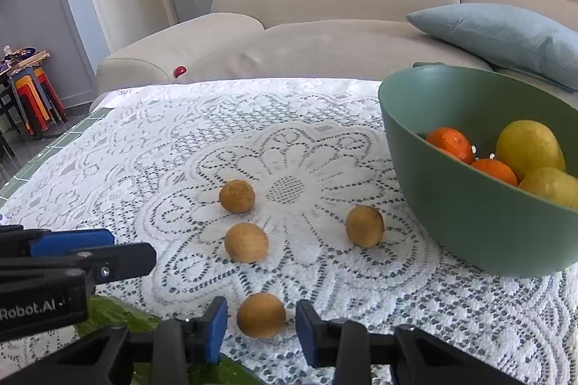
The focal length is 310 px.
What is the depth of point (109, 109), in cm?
56.2
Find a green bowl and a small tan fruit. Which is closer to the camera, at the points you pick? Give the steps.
Green bowl: pixel (501, 228), depth ≈ 11.4 cm
Small tan fruit: pixel (262, 317), depth ≈ 15.6 cm
Compare the depths: 11.4 < 15.6
Answer: green bowl
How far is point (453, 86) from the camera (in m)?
0.21
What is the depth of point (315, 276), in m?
0.19
